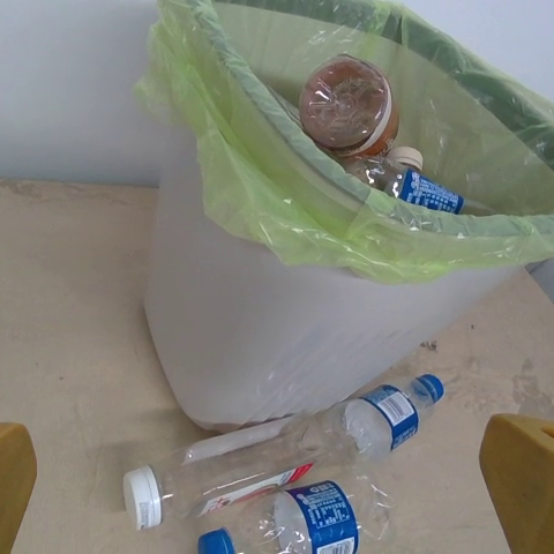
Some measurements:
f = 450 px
How far is the blue-capped short bottle located at (339,516) from where the fingertips are?
(A) 52.2 centimetres (B) 29.3 centimetres
B
How far is the white cap located at (142,495) from where the fingertips are?
(A) 25.4 centimetres (B) 100.2 centimetres (C) 50.4 centimetres
A
How far is the light green bag located at (499,144) from where the fingertips are?
(A) 15.8 centimetres (B) 33.1 centimetres (C) 145.0 centimetres (D) 69.3 centimetres
B
